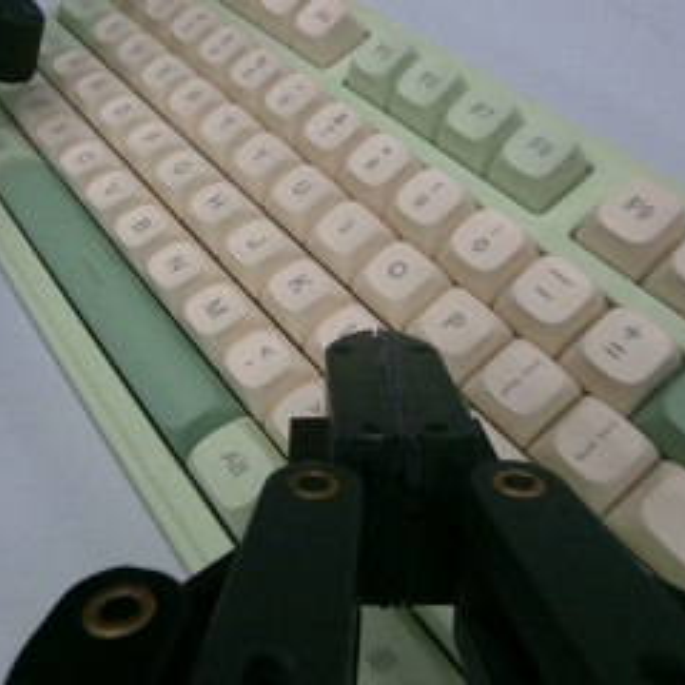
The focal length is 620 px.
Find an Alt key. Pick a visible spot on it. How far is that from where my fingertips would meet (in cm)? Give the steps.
Where the fingertips would meet: at (370, 378), depth ≈ 11.2 cm
Alt key: at (221, 460), depth ≈ 13.0 cm
Forward = object depth - fingertip depth = 13.0 - 11.2 = 1.8 cm
Right of the fingertips ≈ -3.0 cm
Down from the fingertips ≈ 1.8 cm
Distance = √(forward² + right² + down²) = √(1.8² + (-3.0)² + 1.8²) = 3.9 cm
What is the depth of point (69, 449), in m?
0.169
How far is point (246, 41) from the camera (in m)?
0.195
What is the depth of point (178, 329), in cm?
15.4
